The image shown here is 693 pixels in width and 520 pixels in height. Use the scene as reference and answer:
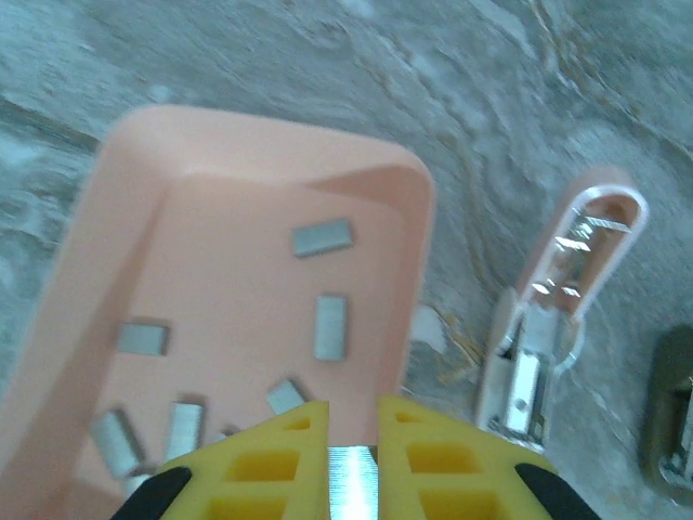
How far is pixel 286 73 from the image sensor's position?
21.8 centimetres

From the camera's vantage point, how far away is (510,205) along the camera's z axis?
195 millimetres

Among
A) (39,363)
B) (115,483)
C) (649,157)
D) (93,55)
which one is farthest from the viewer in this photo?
(93,55)

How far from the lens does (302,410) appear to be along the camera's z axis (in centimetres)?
8.4

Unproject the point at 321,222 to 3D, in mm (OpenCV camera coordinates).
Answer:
(-12, -17, 195)

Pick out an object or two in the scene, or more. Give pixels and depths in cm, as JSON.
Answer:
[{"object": "stapler", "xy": [558, 314], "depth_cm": 16.1}]

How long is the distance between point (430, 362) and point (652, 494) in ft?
0.32

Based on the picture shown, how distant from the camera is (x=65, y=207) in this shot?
207 mm

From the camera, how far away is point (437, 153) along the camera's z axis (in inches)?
7.99

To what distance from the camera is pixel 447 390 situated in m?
0.18

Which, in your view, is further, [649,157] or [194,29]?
[194,29]

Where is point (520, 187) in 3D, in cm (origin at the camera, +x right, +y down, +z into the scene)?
(8.0, -3.4, 19.7)

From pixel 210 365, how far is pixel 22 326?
3.66 inches

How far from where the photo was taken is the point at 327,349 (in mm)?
178

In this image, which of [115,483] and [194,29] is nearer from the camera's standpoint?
[115,483]

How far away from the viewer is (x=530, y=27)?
8.53 inches

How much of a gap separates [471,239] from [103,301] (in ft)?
0.53

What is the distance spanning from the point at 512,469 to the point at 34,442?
17.3cm
